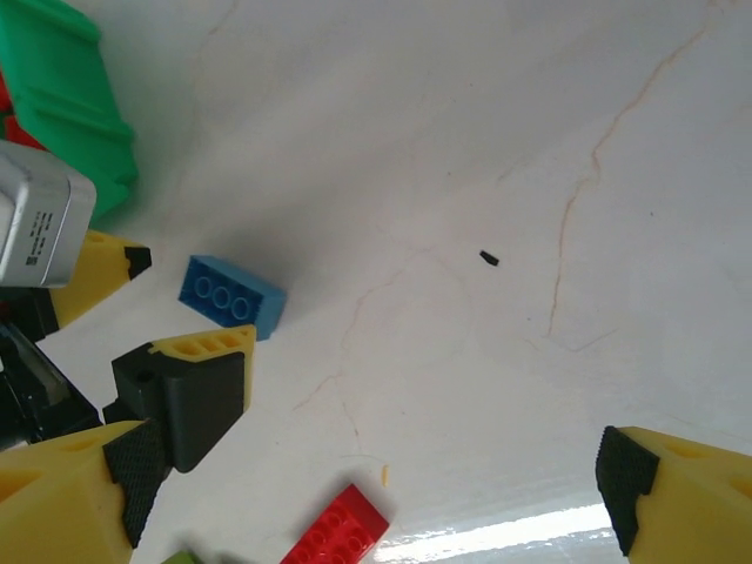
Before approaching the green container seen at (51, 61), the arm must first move nine inches to the left and three inches up.
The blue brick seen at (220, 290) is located eight inches from the end effector's fingertips.
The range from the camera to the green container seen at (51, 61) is twelve inches.
